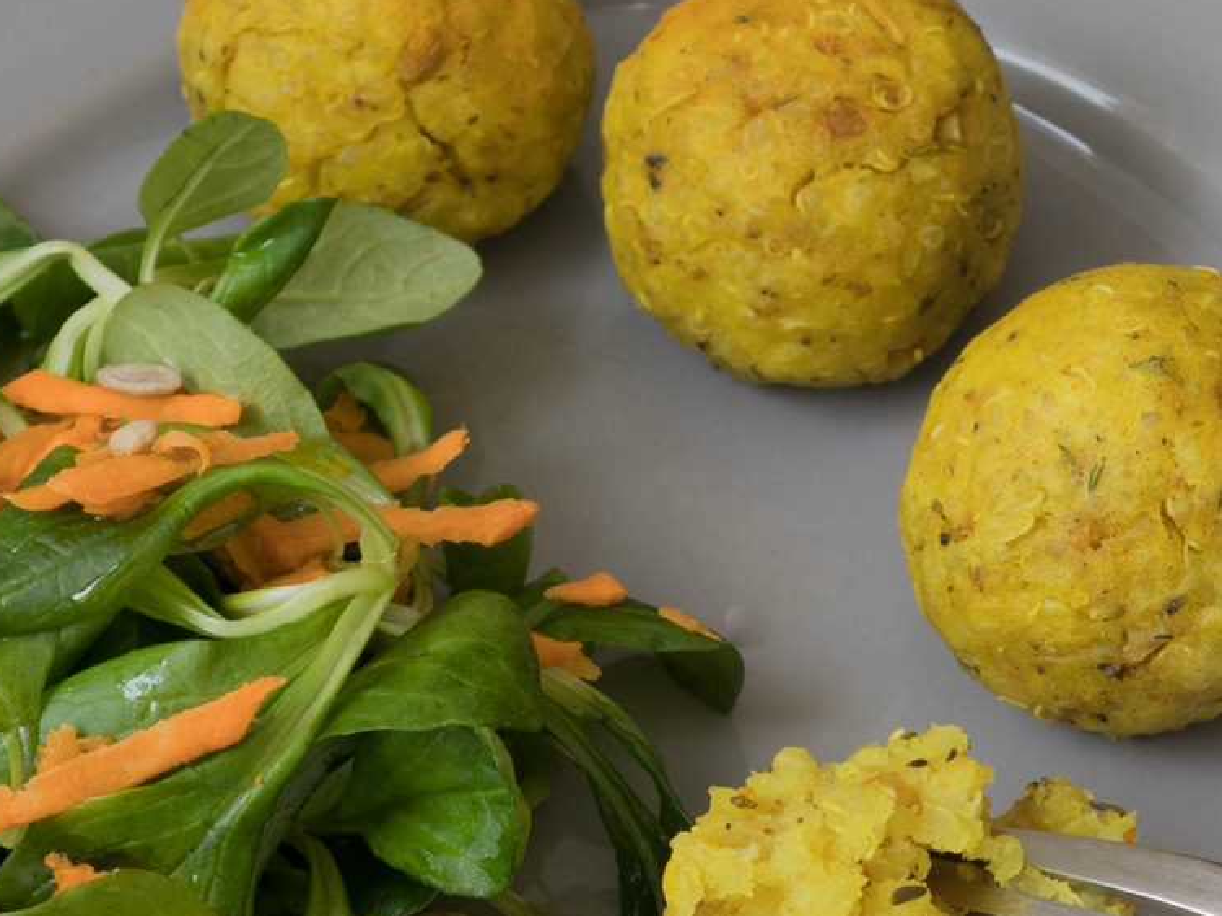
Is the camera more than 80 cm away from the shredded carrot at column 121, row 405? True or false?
False.
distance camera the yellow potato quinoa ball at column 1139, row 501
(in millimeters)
Somewhere near 341 mm.
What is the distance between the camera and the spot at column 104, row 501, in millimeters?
It's 342 mm away.
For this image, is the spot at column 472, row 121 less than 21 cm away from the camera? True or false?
False.
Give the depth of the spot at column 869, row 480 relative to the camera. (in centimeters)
Its depth is about 39.1 cm.
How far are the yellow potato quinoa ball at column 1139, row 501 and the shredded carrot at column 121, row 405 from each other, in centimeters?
I get 11.0 cm.
